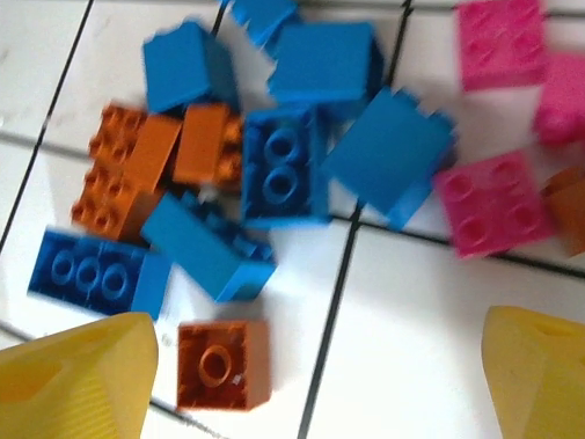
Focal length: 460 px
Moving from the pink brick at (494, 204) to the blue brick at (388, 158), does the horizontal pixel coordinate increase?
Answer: no
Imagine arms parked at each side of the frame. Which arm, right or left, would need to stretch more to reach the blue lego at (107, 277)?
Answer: right
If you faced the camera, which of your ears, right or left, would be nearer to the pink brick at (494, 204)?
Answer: left
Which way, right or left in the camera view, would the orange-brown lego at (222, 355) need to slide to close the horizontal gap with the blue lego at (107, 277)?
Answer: left
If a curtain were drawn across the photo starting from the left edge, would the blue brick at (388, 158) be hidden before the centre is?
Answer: no
